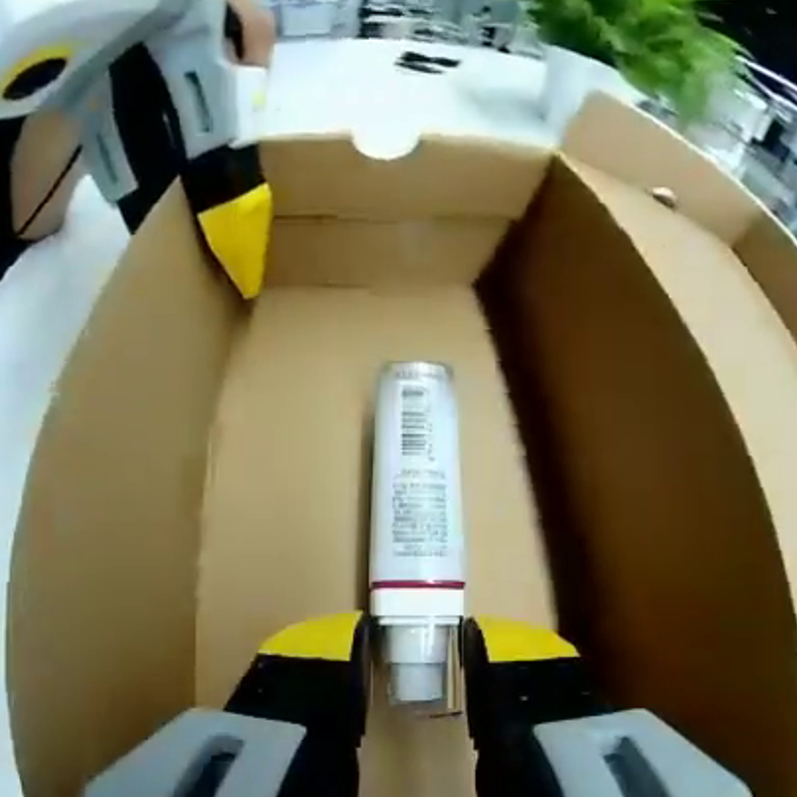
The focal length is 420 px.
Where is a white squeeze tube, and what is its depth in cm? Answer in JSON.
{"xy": [415, 527], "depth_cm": 12.3}
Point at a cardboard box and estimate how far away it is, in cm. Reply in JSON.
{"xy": [699, 498], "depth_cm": 9.3}
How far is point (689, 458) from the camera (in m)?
0.10
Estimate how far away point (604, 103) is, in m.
0.13
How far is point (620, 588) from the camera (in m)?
0.12
